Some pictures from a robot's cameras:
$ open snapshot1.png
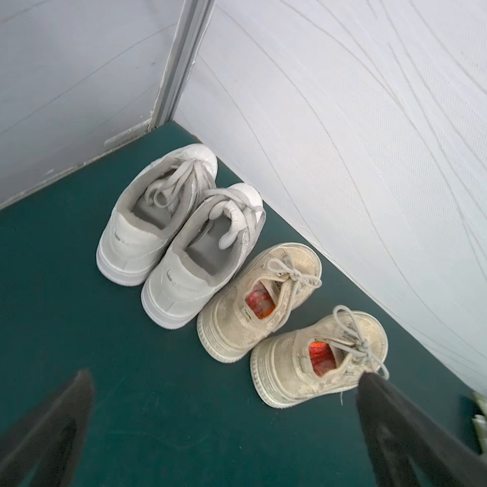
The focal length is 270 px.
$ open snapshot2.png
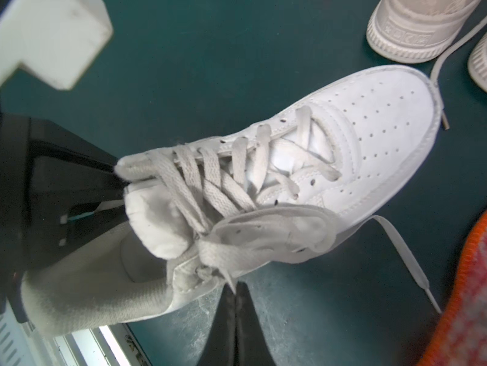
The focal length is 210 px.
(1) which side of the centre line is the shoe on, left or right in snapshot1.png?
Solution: Right.
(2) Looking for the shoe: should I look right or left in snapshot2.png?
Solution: Right.
